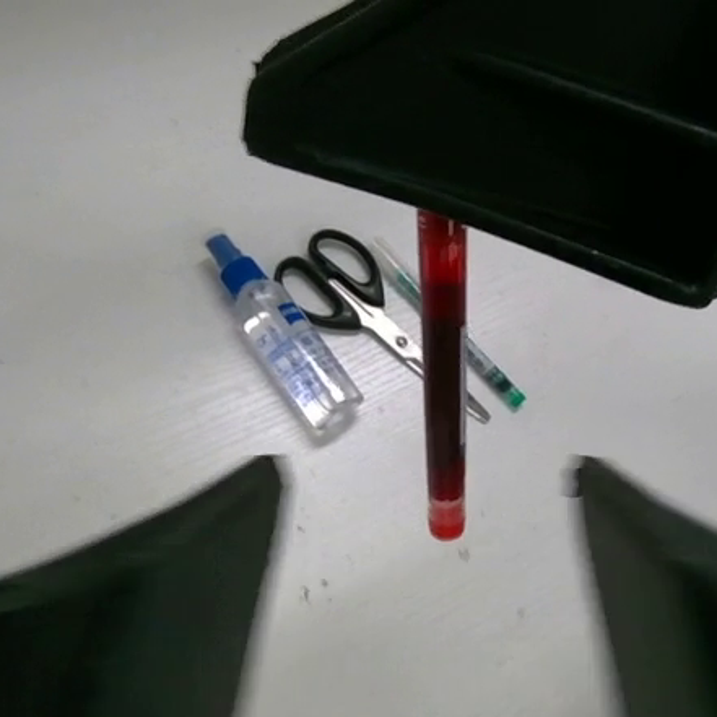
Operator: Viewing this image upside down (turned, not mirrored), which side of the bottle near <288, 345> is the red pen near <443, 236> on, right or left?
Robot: left
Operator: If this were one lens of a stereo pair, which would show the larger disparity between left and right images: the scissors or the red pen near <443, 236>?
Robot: the red pen
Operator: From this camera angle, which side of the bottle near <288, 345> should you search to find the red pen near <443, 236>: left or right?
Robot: right
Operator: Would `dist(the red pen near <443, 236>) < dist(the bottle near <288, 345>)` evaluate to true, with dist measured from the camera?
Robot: yes
